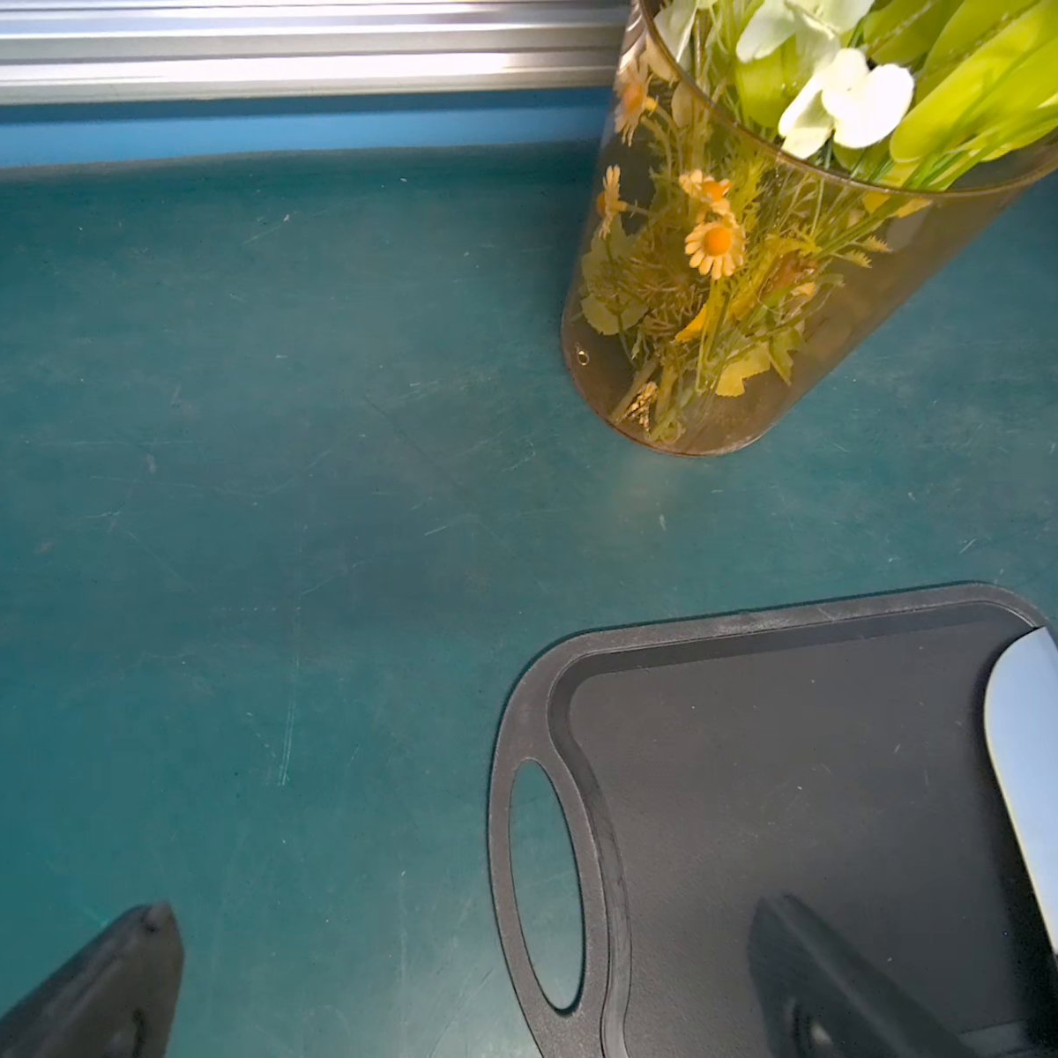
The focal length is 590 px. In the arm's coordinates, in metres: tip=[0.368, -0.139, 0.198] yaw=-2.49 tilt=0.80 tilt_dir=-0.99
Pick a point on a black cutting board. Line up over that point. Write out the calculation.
Black cutting board: at (763, 755)
Spot straight below the gripper: (440, 820)
Gap right in the image: about 0.154 m
Gap up in the image: about 0.025 m
Image right, in the arm's axes = (cos(yaw), sin(yaw)) = (cos(-2.49), sin(-2.49)) = (-0.795, -0.606)
Image up, in the arm's axes = (-sin(yaw), cos(yaw)) = (0.606, -0.795)
Move = gap right * image right + gap up * image up = 0.154 * (-0.795, -0.606) + 0.025 * (0.606, -0.795) = (-0.107, -0.113) m
New position = tip + move = (0.368, -0.139) + (-0.107, -0.113) = (0.261, -0.252) m
Distance to move = sqrt((-0.107)^2 + (-0.113)^2) = 0.156 m
Lined up before moving (within 0.02 m)? 0.156 >= 0.02, so no
